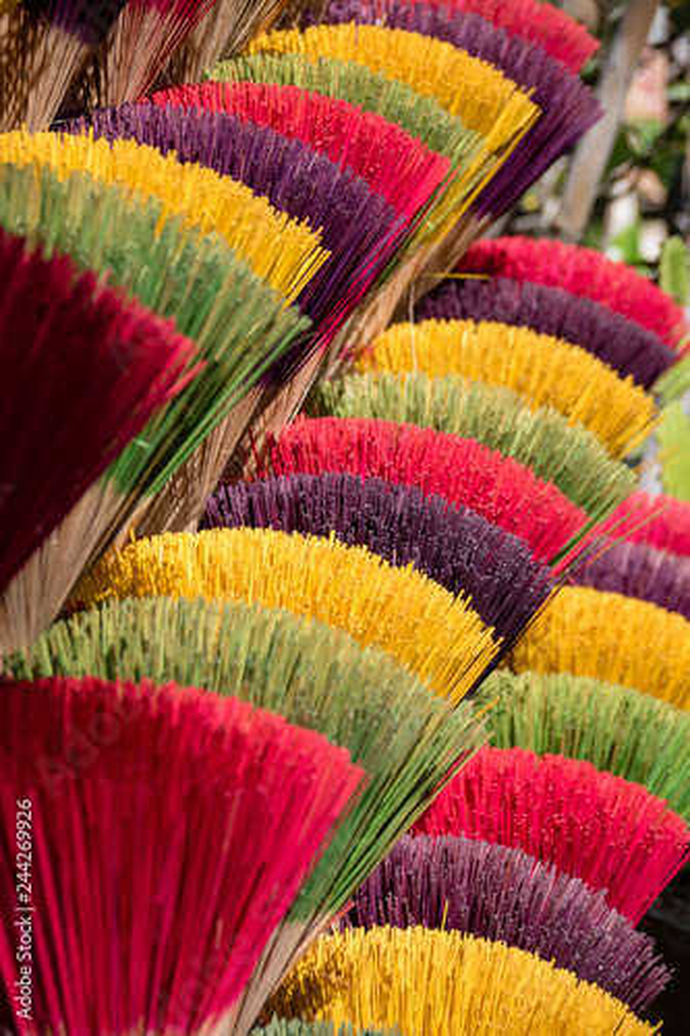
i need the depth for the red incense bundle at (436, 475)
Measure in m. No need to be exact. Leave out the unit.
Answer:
1.4
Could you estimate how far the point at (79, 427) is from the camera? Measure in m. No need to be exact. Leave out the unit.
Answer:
1.0
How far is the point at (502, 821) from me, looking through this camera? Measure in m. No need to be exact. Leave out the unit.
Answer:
1.4
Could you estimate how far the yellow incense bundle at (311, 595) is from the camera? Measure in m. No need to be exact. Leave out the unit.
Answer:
1.2
